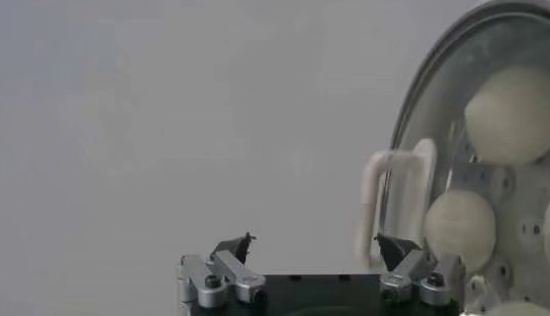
Q1. how far is it the point at (99,236) to the point at (50,68)
I need it in cm. No need to be exact. Reply in plain English.
A1. 26 centimetres or so.

Q2. How much deeper does the point at (50,68) sit in the image than the point at (409,97)? I need it in cm. No need to be exact. Reply in plain English.
A2. Roughly 21 centimetres farther from the camera.

Q3. Using depth, how far is the point at (72,121) from the point at (248,99)? I need it in cm. No need to be exact. Reply in plain English.
A3. I'd say 27 centimetres.

Q4. Checking: how far is the point at (99,236) from my camera right now? I need it in cm. No need to be exact. Reply in plain English.
A4. The point at (99,236) sits about 51 centimetres away.

Q5. Distance from camera to the point at (324,206): does it exceed 30 centimetres? (yes/no)
A5. Yes

Q6. How far apart, point to point, are the point at (324,206) and the point at (409,97)? I need it in cm. No need to be exact. Reply in plain English.
A6. roughly 24 centimetres

Q7. Looking at this photo, what's the depth of the point at (248,99)? I need it in cm. No need to be exact. Reply in plain English.
A7. It's 52 centimetres away.

Q8. Range to the point at (72,121)? I need it in cm. No need to be exact. Reply in plain English.
A8. The point at (72,121) sits about 52 centimetres away.

